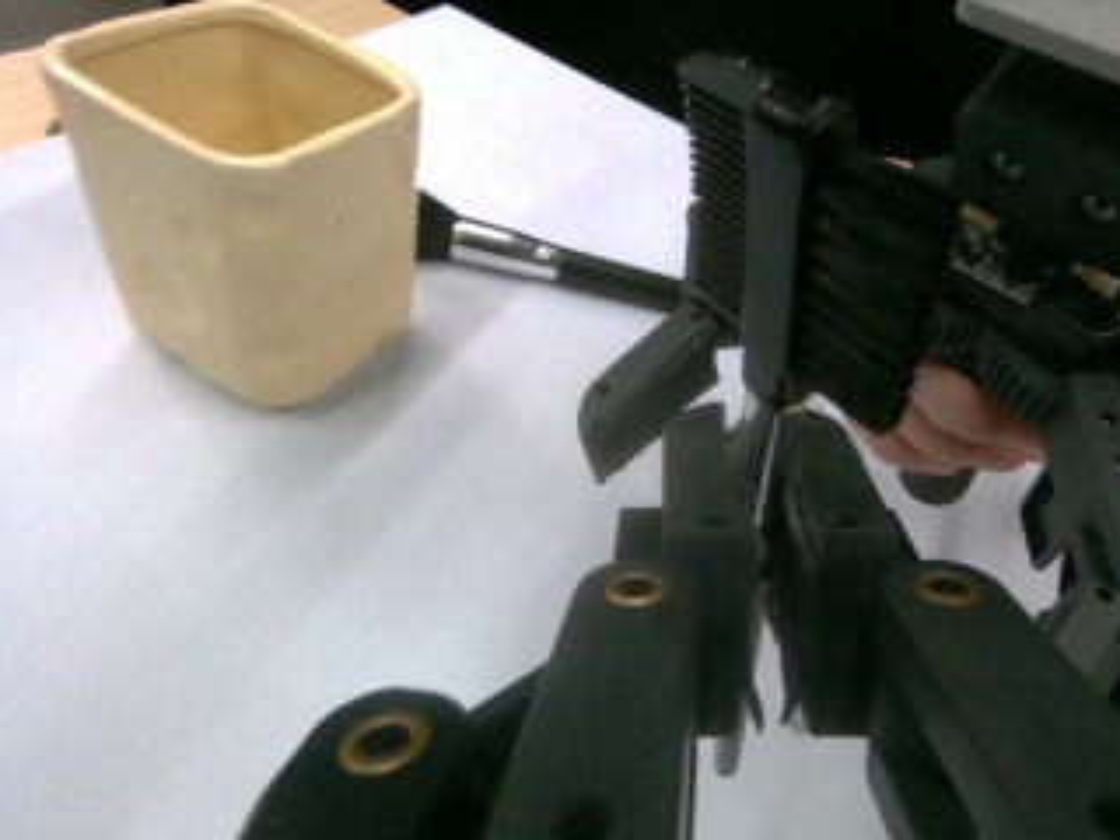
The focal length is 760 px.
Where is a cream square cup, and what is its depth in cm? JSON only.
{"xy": [239, 124], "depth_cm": 27.6}
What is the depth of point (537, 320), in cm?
35.4
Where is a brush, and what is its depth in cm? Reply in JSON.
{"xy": [460, 239], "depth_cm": 35.3}
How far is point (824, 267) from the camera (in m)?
0.08
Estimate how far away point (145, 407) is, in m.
0.27
